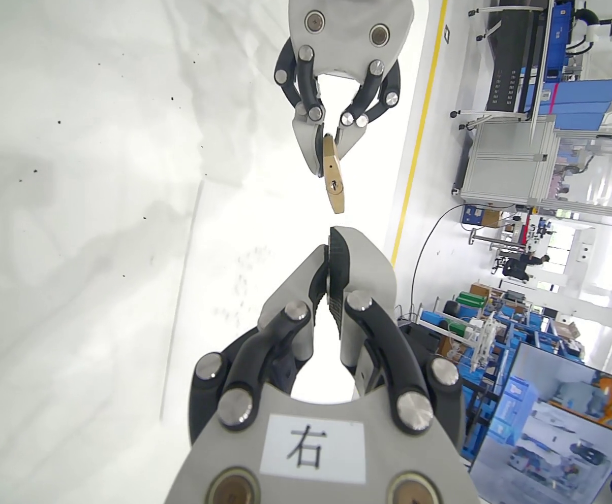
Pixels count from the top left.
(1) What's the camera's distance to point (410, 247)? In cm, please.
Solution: 227.5 cm
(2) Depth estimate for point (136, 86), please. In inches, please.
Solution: 7.8 in
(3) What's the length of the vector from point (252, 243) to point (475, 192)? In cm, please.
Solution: 311.0 cm
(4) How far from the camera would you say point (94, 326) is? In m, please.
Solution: 0.224 m
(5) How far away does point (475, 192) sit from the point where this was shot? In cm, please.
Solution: 259.5 cm
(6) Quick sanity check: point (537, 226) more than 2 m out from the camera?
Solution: yes
